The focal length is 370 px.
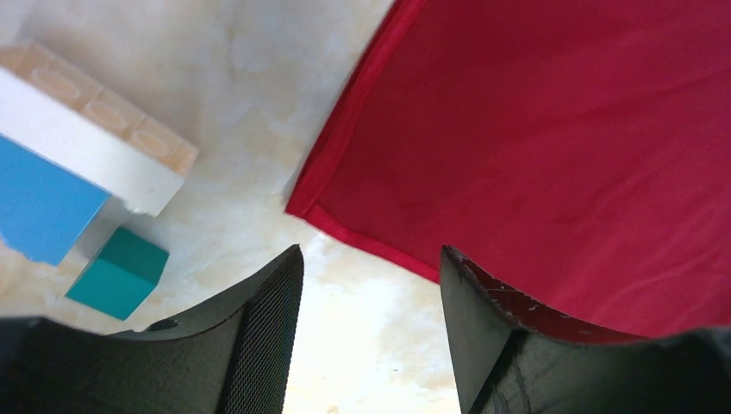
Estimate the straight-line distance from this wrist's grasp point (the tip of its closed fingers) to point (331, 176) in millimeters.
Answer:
48

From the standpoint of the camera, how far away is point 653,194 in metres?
0.232

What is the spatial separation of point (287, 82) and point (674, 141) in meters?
0.221

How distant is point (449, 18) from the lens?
15.4 centimetres

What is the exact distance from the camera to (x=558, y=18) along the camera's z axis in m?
0.164

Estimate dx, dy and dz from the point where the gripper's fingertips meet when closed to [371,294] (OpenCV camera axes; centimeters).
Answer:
(0.0, 3.2, 7.1)

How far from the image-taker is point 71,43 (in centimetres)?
13.0

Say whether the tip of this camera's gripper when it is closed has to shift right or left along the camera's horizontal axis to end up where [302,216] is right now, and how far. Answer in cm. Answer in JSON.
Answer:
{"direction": "left", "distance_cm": 3.4}

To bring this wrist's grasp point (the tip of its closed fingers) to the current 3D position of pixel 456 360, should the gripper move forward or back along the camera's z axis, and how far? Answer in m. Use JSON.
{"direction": "back", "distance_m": 0.031}

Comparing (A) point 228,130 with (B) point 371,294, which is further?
(B) point 371,294

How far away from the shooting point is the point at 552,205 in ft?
0.714

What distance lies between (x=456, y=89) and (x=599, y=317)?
22.3cm

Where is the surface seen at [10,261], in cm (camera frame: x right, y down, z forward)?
(-15.9, 2.4, 16.2)

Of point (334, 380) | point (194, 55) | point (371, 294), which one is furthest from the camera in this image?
point (334, 380)

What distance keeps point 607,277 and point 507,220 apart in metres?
0.108

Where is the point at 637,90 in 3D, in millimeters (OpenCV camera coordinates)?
(139, -61, 192)

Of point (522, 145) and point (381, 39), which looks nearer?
point (381, 39)

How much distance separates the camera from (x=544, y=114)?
18.7 centimetres

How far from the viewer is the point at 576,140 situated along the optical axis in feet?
0.652

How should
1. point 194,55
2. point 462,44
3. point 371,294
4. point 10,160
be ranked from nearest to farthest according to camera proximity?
1. point 10,160
2. point 194,55
3. point 462,44
4. point 371,294

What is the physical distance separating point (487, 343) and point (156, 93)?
0.477ft

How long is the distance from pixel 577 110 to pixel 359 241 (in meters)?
0.131

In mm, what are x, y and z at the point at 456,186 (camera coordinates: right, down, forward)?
(45, -11, 196)

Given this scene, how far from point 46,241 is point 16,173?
26mm

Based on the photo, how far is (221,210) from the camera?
17.3 centimetres

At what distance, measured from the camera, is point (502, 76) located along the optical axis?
6.77 inches

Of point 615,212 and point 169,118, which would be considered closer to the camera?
point 169,118
